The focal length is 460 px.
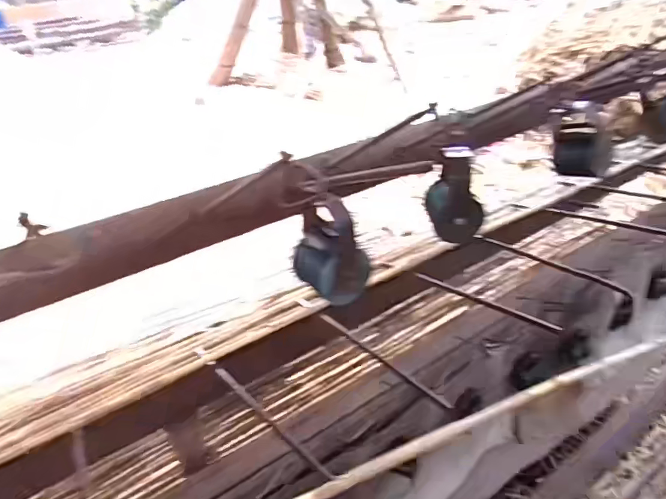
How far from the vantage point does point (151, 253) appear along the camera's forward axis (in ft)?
1.86

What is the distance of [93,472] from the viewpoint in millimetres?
735

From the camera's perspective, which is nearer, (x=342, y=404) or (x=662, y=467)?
(x=342, y=404)

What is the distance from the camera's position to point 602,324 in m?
0.99

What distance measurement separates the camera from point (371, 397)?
659 millimetres

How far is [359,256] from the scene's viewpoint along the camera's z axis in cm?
33.6

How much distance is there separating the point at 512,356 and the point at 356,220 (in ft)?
1.45

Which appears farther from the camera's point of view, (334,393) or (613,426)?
(613,426)

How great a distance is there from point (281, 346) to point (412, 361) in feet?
0.74

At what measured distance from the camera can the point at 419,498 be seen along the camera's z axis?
799 millimetres

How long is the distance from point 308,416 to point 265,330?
5.77 inches

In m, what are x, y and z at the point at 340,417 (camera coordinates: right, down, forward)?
(0.011, 0.235, 0.650)

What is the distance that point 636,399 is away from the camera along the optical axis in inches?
45.07

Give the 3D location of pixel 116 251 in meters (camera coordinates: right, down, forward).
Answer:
(-0.253, 0.002, 0.541)

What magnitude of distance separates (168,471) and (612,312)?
0.92m

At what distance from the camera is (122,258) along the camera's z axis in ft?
1.79

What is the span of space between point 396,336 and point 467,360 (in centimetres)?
22.8

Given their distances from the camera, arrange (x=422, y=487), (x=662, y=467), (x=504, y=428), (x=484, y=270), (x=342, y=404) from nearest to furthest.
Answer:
(x=342, y=404) < (x=422, y=487) < (x=504, y=428) < (x=484, y=270) < (x=662, y=467)

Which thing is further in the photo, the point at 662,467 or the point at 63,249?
the point at 662,467

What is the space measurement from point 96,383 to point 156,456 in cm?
26.0

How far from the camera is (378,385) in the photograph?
66.2cm

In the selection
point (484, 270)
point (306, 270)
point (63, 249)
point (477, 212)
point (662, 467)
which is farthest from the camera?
point (662, 467)

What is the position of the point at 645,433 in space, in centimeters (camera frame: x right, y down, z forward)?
(96.2, 56.8, 143.0)
